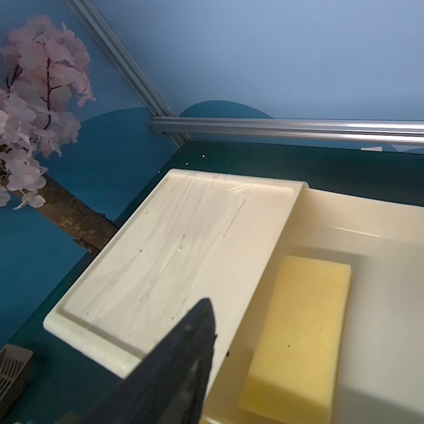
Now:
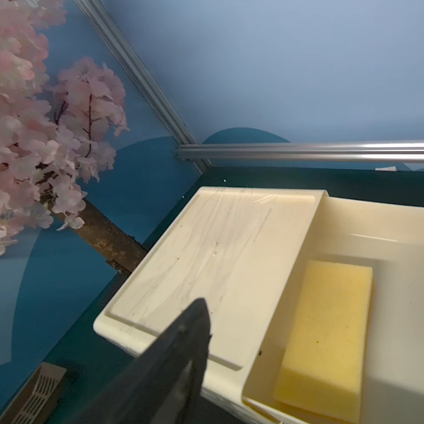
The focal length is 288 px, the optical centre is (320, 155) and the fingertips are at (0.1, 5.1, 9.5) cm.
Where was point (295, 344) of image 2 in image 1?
[265, 347]
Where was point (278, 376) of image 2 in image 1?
[245, 383]
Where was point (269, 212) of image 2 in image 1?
[243, 203]
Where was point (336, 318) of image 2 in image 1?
[310, 320]
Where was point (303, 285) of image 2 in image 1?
[277, 283]
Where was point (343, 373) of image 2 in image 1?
[314, 381]
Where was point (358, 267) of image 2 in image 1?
[336, 264]
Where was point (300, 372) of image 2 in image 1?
[268, 379]
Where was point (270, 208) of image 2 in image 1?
[244, 198]
